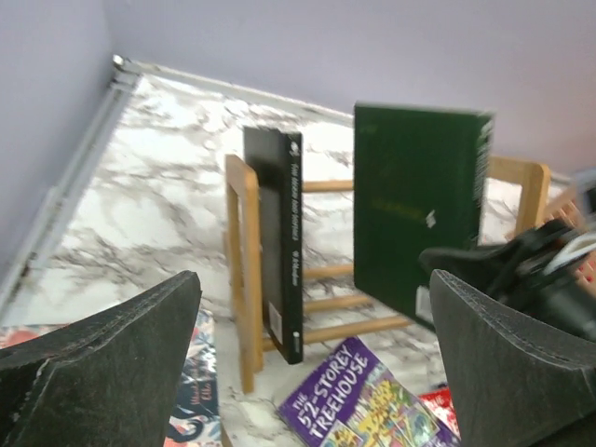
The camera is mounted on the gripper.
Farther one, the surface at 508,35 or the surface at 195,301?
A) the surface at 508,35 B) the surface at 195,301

A

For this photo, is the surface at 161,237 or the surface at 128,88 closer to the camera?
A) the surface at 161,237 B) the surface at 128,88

A

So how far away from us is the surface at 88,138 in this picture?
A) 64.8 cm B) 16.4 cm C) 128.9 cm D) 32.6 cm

A

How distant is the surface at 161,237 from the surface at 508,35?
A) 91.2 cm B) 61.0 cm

B

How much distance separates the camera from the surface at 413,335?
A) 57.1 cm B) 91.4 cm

A

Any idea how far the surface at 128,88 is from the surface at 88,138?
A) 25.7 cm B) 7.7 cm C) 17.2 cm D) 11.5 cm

D

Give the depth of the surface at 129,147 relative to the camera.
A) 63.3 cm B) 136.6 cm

A

